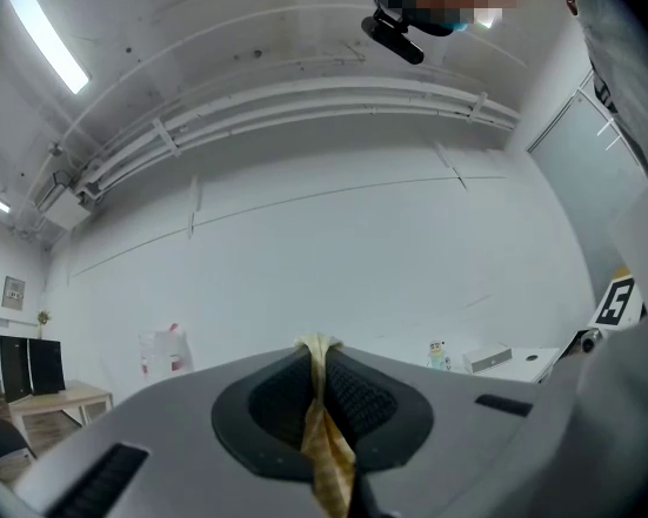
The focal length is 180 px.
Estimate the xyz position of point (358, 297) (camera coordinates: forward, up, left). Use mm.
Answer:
(1088, -242, -214)

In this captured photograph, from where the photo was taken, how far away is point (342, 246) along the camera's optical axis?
1.197m

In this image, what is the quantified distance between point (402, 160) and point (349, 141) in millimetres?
543

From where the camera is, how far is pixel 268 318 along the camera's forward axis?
3.406 ft

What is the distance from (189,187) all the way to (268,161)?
32.11 inches

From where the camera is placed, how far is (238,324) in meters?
1.021

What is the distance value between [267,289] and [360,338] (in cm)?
65.5

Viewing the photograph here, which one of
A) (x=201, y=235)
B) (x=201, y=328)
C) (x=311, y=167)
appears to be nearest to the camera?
(x=201, y=328)

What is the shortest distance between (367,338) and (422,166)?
1603 mm

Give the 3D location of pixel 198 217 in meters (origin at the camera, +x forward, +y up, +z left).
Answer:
(1.274, 0.351, 1.049)

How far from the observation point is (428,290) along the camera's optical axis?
110.4 cm

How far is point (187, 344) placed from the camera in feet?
3.130

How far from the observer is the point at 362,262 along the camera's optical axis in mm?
1161

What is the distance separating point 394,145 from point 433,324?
65.91 inches

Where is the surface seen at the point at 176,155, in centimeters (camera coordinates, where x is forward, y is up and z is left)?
(110.4, 88.8, 122.9)

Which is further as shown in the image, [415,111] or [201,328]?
[415,111]

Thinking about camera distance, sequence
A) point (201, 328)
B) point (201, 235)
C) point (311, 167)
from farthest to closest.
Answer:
point (311, 167), point (201, 235), point (201, 328)

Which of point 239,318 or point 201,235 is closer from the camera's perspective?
point 239,318

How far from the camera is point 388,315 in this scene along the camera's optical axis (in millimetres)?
1054

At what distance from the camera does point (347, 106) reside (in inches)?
48.00

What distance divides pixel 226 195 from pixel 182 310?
99.3cm

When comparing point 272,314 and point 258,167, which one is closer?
point 272,314

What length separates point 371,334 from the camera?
101.8 centimetres
